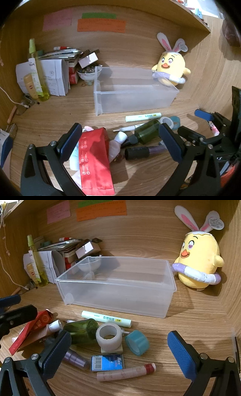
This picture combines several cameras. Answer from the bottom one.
> I'd like the distance from the camera to the small blue box @ x=107, y=362.
About 6.0 in.
> I'd like the distance from the camera to the pale green stick @ x=106, y=319.
About 8.5 in.
> I'd like the distance from the camera to the yellow plush chick @ x=198, y=260.
About 9.0 in.
